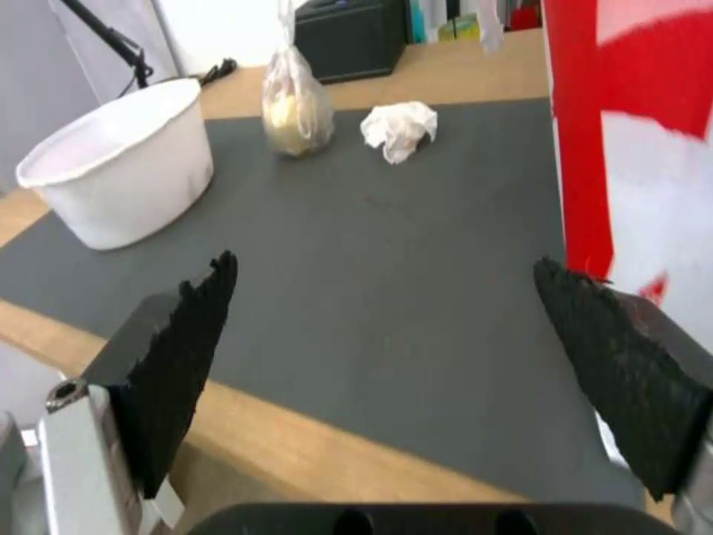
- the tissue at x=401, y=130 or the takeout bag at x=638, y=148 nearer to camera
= takeout bag
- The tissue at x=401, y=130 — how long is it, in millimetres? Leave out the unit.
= 85
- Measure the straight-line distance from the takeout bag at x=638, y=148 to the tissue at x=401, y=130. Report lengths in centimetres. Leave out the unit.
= 30.5
